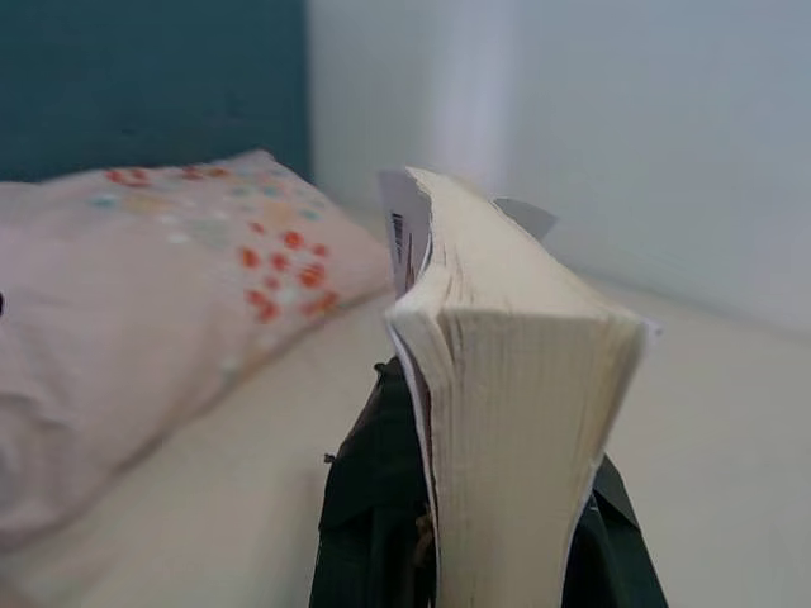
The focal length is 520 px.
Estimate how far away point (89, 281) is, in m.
0.54
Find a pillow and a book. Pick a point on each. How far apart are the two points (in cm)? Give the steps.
Pillow: pixel (153, 284), depth ≈ 58.1 cm
Book: pixel (520, 360), depth ≈ 6.1 cm
Offset across the image ≈ 29.9 cm
Depth offset = 58.1 - 6.1 = 52.0 cm
Straight-line distance = √(offset across the image² + depth offset²) = √(29.9² + 52.0²) = 60.0 cm
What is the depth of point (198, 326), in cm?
59.0
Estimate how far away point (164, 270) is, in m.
0.60
